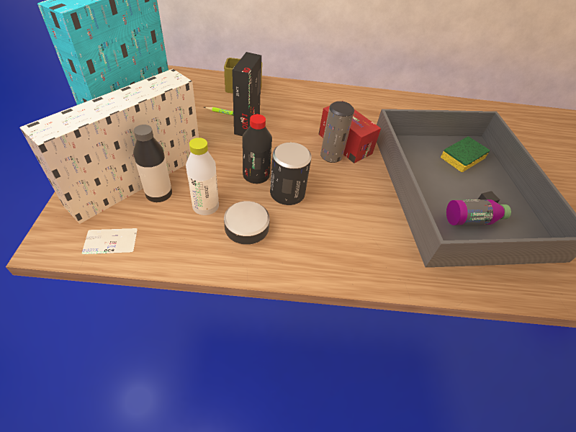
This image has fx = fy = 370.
Which is the more faraway one, the point at (129, 157) or the box seen at (246, 91)? Answer in JSON. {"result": "box seen at (246, 91)"}
What's the z-distance of the can seen at (336, 131) from the camera, in millimetres? Answer in JSON. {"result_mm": 795}
The bottle seen at (202, 178) is how far from the can seen at (336, 131), in millimetres? Answer in JSON. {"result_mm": 311}
distance from camera to the bottle seen at (202, 178), in millimetres? Answer in JSON. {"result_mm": 657}
